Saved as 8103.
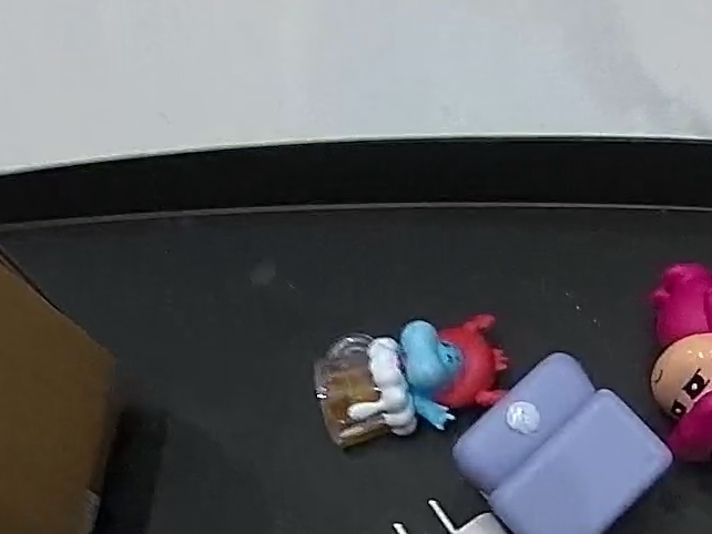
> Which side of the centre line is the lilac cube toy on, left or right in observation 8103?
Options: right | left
right
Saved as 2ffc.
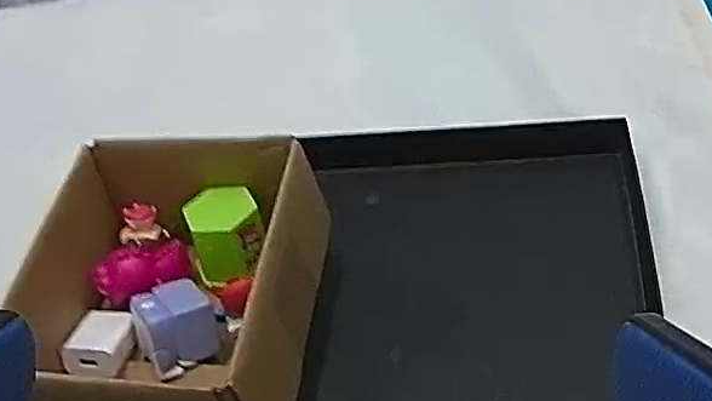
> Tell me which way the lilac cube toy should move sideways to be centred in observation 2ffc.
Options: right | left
right
